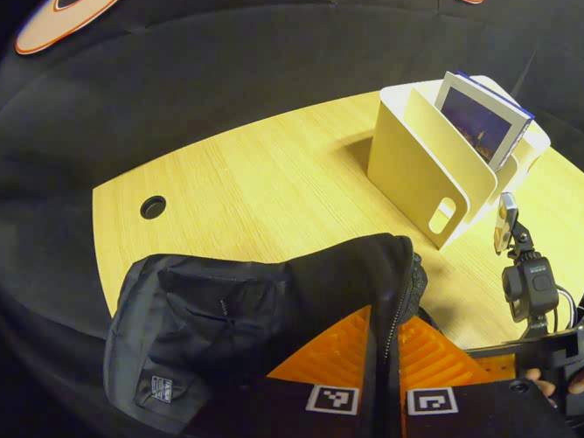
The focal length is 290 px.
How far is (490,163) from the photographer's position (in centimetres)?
36.2

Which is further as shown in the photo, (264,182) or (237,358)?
(264,182)

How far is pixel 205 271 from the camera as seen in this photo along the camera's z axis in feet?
1.142

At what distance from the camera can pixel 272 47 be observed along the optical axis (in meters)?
0.462

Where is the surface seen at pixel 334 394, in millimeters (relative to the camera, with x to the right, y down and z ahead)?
(7, 60, 69)

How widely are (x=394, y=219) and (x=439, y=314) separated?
20.0 centimetres

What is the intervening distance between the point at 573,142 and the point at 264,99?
4.176 feet

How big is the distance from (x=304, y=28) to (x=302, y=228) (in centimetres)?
44.2

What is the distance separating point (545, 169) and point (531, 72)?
1.869 feet

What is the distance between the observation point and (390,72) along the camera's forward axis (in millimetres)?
637

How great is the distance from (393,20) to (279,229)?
0.585m

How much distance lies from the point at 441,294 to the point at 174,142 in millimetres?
633

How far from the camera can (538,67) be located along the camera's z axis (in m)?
0.597

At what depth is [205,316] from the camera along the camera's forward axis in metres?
0.318

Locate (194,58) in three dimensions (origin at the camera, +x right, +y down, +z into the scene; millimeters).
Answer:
(-210, -321, 420)

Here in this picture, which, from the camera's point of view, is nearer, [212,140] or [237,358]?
[237,358]

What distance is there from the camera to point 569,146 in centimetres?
73.4

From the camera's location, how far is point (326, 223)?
0.465 meters

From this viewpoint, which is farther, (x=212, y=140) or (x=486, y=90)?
(x=212, y=140)

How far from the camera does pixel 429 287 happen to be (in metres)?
0.377

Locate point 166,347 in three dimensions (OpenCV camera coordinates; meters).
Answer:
(-0.167, 0.173, 0.285)
